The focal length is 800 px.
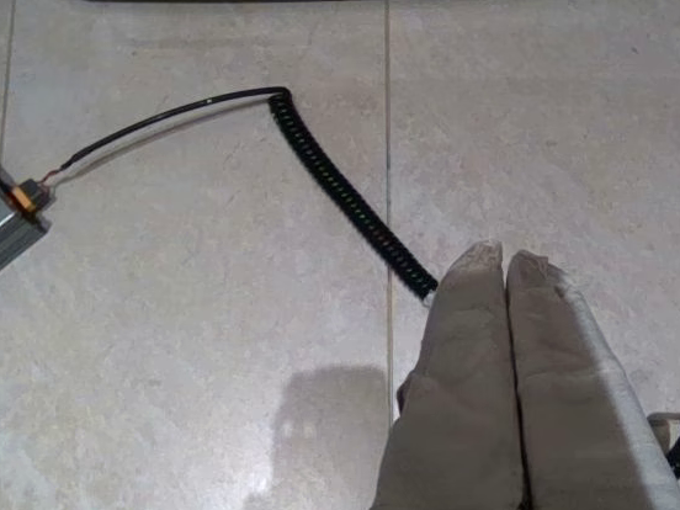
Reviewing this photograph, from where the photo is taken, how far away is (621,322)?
64.4 centimetres

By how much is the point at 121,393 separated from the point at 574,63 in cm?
47.5

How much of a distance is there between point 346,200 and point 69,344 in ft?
0.839

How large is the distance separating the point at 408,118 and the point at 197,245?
0.684 ft

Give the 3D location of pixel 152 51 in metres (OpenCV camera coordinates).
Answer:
(-0.161, -0.176, 0.748)

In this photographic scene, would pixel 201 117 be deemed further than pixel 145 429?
Yes

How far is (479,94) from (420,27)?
0.265ft

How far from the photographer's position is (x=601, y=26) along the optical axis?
716 mm

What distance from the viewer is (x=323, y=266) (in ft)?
2.241

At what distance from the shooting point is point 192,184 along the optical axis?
71.3cm

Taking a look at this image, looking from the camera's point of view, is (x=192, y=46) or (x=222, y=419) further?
(x=192, y=46)

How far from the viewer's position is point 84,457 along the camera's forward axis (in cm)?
66.3

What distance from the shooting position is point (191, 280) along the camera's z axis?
0.691m

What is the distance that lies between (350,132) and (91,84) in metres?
0.229

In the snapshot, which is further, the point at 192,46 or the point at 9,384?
the point at 192,46

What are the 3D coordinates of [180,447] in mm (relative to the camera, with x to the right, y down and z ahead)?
(-127, 155, 657)

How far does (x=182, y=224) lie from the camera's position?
70.4cm

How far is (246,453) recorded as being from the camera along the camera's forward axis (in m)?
0.650

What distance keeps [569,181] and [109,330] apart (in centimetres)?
40.3

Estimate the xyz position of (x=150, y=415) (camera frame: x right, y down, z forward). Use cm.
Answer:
(-15.1, 13.0, 66.6)

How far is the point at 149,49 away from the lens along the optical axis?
29.48 inches
